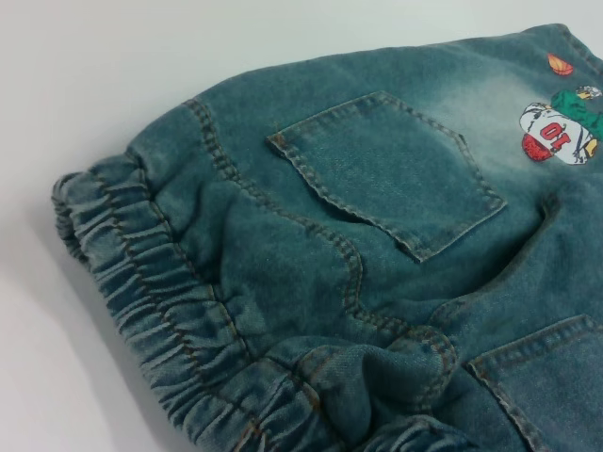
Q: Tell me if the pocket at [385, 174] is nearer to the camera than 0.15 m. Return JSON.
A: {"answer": false}
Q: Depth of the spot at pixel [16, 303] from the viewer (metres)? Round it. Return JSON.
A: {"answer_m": 0.23}
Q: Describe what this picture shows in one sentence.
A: A pair of blue denim pants with a gathered elastic waistband, back pockets and a colorful cartoon-like print lies on a white surface.
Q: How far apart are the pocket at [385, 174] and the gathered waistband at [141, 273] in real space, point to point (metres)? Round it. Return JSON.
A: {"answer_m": 0.17}
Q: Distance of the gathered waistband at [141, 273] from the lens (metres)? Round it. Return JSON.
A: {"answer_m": 0.25}
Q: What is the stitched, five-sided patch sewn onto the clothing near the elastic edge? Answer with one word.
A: Pocket
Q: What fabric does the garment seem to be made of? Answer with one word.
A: Denim
